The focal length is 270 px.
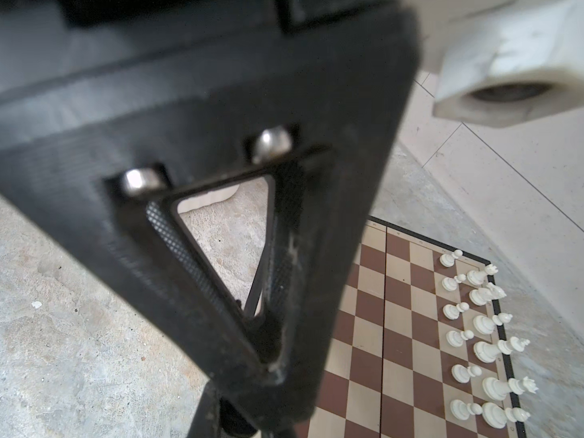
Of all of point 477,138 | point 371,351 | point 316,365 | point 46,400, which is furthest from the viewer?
point 477,138

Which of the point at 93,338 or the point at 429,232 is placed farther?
the point at 429,232

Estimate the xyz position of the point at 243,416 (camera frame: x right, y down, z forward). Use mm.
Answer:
(-12, 45, 62)

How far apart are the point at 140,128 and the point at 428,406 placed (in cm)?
33.5

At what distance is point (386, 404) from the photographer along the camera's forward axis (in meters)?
0.263

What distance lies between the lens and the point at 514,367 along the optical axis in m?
0.353

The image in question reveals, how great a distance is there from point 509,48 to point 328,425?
259mm

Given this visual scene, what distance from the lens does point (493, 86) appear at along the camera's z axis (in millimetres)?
90

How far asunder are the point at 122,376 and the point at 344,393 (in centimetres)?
20.5

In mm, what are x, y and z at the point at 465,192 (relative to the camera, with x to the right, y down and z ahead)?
(277, -37, 515)

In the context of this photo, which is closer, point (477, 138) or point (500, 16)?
point (500, 16)

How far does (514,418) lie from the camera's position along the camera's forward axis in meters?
0.288

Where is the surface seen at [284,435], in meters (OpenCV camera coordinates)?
(-0.002, 0.050, 0.064)

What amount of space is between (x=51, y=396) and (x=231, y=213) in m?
0.251

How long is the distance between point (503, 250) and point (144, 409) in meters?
0.531

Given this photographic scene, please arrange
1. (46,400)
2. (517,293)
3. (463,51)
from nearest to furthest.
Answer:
(463,51)
(46,400)
(517,293)

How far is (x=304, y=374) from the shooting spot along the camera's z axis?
2.45 inches

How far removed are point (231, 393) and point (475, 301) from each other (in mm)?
385

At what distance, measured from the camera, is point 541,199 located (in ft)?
1.455

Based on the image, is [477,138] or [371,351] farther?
[477,138]

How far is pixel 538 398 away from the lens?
34.0 cm

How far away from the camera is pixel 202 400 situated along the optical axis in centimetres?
7.1

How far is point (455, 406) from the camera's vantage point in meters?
0.279
